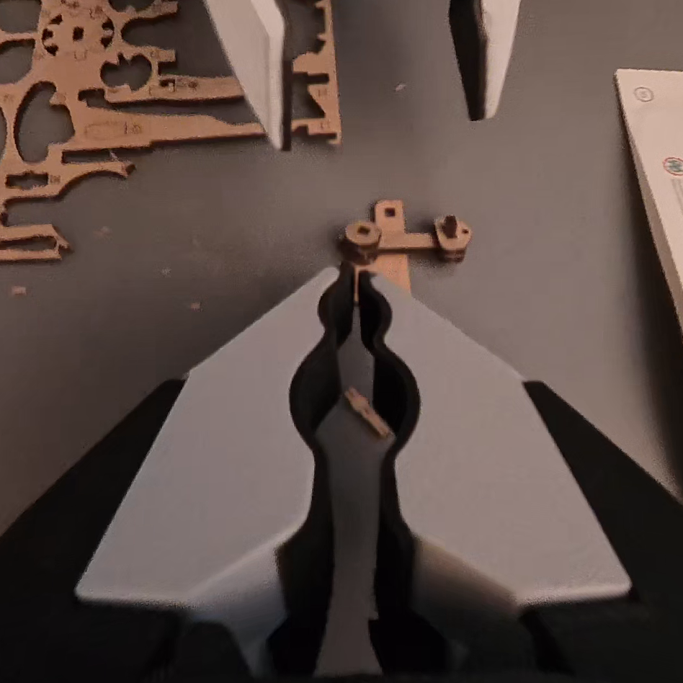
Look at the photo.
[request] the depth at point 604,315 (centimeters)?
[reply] 16.9 cm or so.
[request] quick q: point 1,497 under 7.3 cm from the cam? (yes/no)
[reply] No
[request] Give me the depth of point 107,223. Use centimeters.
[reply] 17.7 cm, roughly.
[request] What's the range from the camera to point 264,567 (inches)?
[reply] Point 264,567 sits about 2.7 in away.
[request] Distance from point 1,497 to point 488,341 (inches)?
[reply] Around 5.3 in, point to point.
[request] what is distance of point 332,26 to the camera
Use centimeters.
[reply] Close to 20.2 cm.
